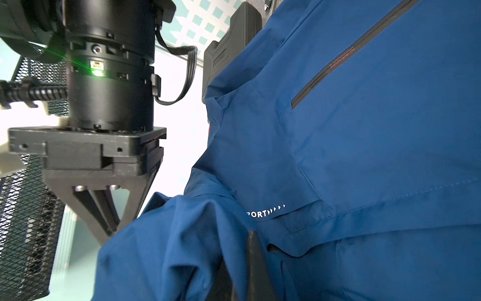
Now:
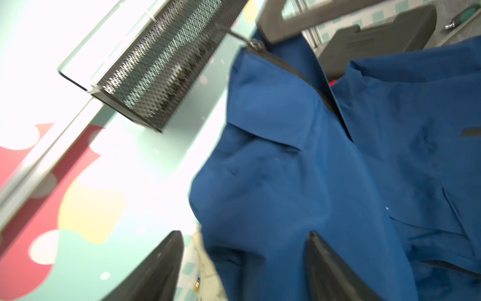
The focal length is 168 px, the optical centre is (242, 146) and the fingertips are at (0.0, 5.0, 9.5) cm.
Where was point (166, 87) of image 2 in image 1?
[27, 248]
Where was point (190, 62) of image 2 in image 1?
[43, 204]
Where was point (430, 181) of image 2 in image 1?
[291, 161]
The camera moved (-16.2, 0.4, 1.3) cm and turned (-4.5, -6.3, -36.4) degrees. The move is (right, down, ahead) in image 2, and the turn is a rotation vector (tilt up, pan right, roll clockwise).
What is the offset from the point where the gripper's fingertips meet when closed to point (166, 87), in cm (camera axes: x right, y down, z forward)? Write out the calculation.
Match in image 1: (27, 248)
Lens distortion: small
Corrected for the turn = (27, 248) rotated by (4.5, 6.3, 36.4) degrees = (60, 100)
Shift in x = 60 - 166 = -106 px
Pixels from centre = 60 - 242 = -182 px
Depth = (focal length * move right - pixels from centre * move ahead) / shift = (168 * (-16.2) - (-182) * 1.3) / (-106) = (-2721.6 - (-236.6)) / (-106) = -2485 / (-106) = 23.4 cm
Right of the camera: about -10.5 cm
Down from the camera: about -7.7 cm
From the fingertips = (right, down, depth) - fingertips = (-10.5, -7.7, 23.4) - (0.0, 5.0, 9.5) = (-10.5, -12.7, 13.9) cm
Between the fingers? no
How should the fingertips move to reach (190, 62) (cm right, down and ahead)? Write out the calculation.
Match in image 1: (43, 204)
Lens distortion: small
Corrected for the turn = (43, 204) rotated by (4.5, 6.3, 36.4) degrees = (89, 76)
Shift in x = 89 - 190 = -101 px
Pixels from centre = 89 - 242 = -153 px
Depth = (focal length * move right - pixels from centre * move ahead) / shift = (168 * (-16.2) - (-153) * 1.3) / (-101) = (-2721.6 - (-198.9)) / (-101) = -2522.7 / (-101) = 25.0 cm
Right of the camera: about -7.7 cm
Down from the camera: about -11.7 cm
From the fingertips = (right, down, depth) - fingertips = (-7.7, -11.7, 25.0) - (0.0, 5.0, 9.5) = (-7.7, -16.7, 15.5) cm
Between the fingers? no
